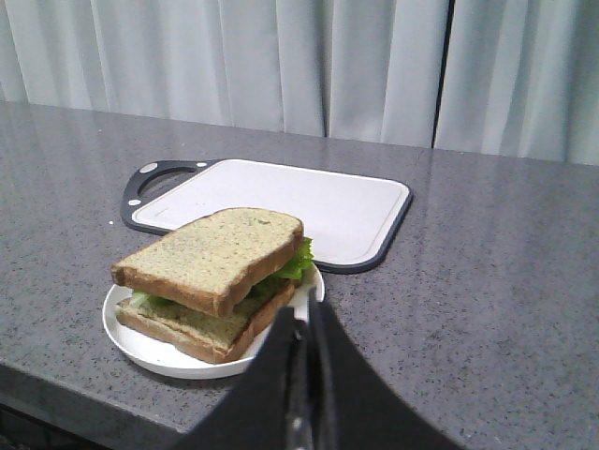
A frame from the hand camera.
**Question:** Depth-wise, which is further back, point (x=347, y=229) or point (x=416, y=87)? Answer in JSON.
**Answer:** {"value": "point (x=416, y=87)"}

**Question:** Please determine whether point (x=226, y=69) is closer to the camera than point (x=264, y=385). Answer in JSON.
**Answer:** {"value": false}

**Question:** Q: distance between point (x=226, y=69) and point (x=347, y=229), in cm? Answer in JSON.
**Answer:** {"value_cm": 49.7}

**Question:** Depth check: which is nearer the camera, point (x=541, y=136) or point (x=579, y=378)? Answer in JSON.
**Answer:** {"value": "point (x=579, y=378)"}

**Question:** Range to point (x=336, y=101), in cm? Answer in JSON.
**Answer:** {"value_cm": 82.5}

